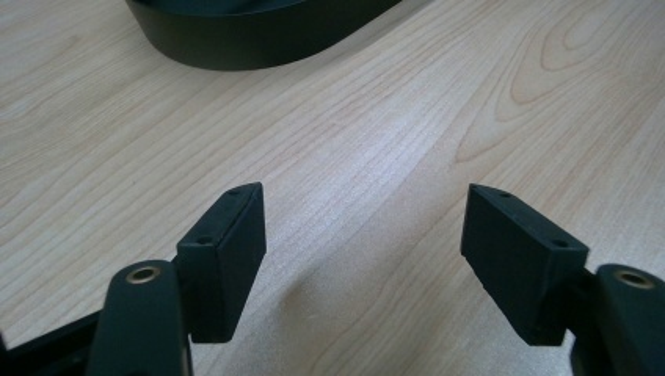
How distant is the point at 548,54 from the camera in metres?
0.172

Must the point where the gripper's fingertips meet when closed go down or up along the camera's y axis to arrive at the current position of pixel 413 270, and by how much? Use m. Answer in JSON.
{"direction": "down", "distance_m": 0.021}

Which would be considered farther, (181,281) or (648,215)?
(648,215)

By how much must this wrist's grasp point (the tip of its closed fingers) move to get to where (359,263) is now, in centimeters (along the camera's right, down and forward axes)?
(0.0, 2.0, 0.8)

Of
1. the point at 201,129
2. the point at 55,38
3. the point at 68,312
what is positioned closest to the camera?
the point at 68,312

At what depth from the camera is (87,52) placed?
0.197 metres

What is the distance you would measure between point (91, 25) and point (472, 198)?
9.69 inches

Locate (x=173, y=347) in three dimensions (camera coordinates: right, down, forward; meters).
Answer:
(-0.023, 0.023, 0.050)

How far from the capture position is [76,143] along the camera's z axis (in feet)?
0.528

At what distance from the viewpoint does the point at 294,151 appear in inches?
5.91

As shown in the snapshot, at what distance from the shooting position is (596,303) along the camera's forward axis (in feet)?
0.199

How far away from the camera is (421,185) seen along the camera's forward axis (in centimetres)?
13.7

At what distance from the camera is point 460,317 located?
0.110m

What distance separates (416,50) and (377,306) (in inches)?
5.24

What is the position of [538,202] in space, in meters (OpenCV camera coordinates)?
(0.079, 0.006, 0.129)

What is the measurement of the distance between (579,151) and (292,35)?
0.461ft

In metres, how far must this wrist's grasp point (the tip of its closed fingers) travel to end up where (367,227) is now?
0.017

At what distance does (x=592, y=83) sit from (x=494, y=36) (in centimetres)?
5.3

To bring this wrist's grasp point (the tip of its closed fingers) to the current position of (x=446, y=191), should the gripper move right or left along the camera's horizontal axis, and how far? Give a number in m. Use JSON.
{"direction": "right", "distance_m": 0.035}

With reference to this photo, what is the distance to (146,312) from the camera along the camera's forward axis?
0.185 feet

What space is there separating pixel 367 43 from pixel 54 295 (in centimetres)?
18.0

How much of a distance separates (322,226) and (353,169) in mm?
28

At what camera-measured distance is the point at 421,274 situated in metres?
0.118

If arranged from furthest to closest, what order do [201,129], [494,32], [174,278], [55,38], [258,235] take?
[55,38] > [494,32] > [201,129] > [258,235] > [174,278]

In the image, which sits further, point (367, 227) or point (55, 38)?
point (55, 38)

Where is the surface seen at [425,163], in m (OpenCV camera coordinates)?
(0.039, -0.010, 0.142)

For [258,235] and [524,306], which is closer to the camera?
[524,306]
